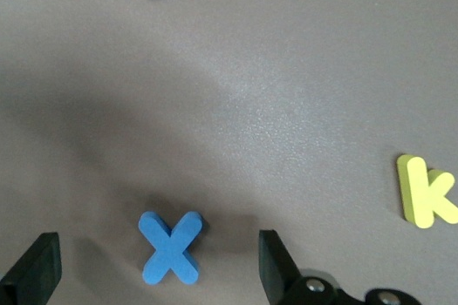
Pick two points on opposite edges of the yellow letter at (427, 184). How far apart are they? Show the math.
True span ≈ 2.9 cm
Edge pixels: (423, 160), (433, 222)
Span in pixels = sqrt((433 - 423)^2 + (222 - 160)^2) = 63 px
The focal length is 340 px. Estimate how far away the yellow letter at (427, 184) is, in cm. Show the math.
Distance = focal length * true span / span in pixels = 340 * 2.9 / 63 = 15.7 cm
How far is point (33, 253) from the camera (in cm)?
12.9
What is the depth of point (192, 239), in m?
0.15
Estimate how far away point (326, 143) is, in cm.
15.7
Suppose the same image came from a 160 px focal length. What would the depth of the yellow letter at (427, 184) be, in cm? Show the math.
Distance = focal length * true span / span in pixels = 160 * 2.9 / 63 = 7.4 cm
